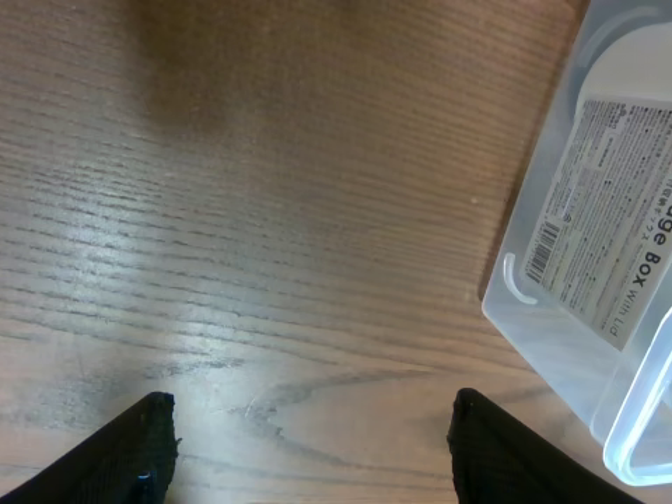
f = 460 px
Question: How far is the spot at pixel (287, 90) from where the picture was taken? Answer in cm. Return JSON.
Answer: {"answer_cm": 17.3}

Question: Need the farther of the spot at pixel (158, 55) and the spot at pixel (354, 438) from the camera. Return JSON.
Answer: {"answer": "spot at pixel (354, 438)"}

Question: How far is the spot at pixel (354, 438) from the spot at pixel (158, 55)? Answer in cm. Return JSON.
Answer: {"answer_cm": 21.9}

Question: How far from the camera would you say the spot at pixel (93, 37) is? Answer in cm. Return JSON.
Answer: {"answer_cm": 14.6}

